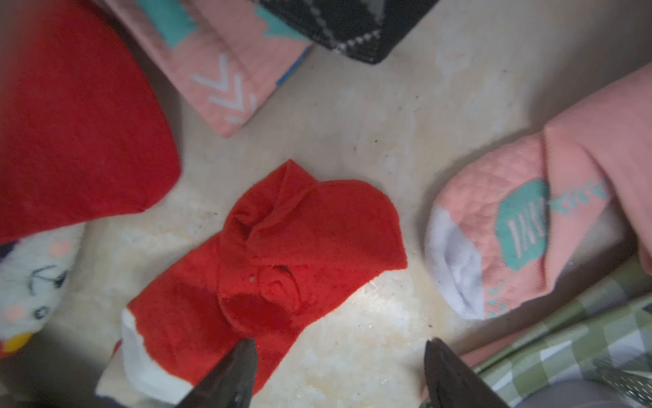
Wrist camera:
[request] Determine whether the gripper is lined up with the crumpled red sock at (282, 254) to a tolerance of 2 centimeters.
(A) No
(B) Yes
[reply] A
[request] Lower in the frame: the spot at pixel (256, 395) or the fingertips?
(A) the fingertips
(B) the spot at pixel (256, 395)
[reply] B
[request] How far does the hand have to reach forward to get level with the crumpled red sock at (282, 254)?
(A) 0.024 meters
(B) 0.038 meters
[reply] B
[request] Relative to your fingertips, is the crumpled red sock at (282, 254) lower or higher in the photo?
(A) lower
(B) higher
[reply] B
